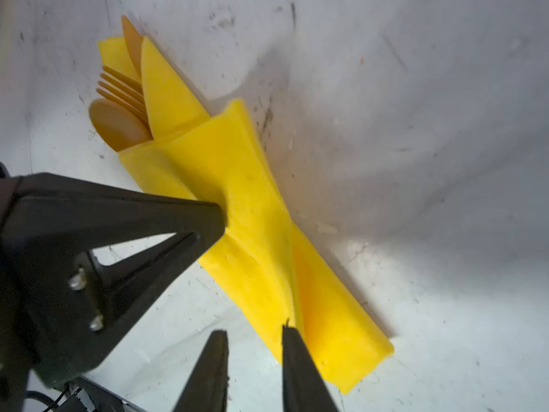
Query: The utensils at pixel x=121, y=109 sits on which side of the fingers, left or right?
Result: Left.
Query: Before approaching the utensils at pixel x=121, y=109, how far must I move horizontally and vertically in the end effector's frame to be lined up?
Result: Left by 2.7 in, up by 2.1 in.
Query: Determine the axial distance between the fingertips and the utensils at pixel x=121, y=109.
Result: Approx. 3.6 in.
